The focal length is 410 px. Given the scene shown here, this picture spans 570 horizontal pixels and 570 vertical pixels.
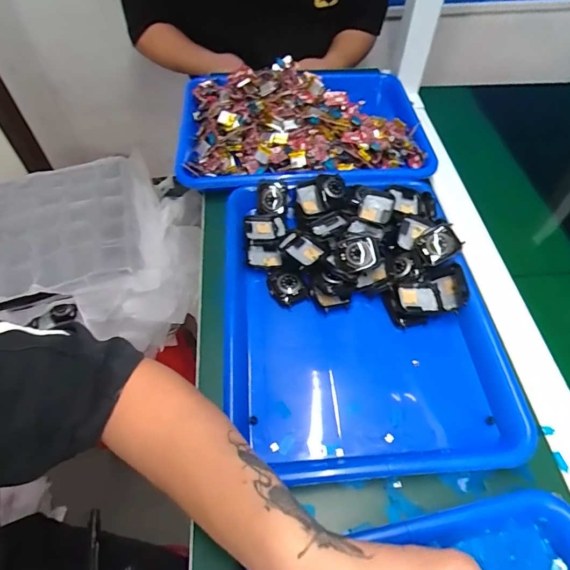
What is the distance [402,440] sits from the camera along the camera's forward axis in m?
0.344

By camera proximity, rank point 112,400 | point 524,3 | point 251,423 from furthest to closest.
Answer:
point 524,3 > point 251,423 > point 112,400

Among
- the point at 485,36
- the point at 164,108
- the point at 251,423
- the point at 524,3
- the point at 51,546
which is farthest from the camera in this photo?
the point at 164,108

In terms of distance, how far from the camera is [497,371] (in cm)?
36.3

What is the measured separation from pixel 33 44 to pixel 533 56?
4.598 feet

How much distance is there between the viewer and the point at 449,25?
1.038m

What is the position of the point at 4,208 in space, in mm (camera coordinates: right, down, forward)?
(-472, -128, 684)

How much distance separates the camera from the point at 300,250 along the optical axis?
44.5 cm

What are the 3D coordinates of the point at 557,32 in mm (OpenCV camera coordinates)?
(732, -679, 1093)

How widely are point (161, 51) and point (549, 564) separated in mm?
975

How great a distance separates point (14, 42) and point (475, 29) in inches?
48.16

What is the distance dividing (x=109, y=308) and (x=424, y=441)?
483 millimetres

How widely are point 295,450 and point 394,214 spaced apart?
27.3 centimetres

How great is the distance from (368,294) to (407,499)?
0.188 meters

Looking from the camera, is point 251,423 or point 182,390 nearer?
point 182,390

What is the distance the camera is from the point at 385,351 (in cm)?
39.4

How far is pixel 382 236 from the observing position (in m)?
0.437

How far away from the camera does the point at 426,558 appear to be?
20.5 centimetres

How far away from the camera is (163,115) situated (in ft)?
4.247

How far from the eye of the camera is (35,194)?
70.5 centimetres

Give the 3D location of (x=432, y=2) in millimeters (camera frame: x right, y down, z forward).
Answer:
(197, -379, 545)

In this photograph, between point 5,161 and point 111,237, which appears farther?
point 5,161

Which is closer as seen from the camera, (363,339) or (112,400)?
(112,400)
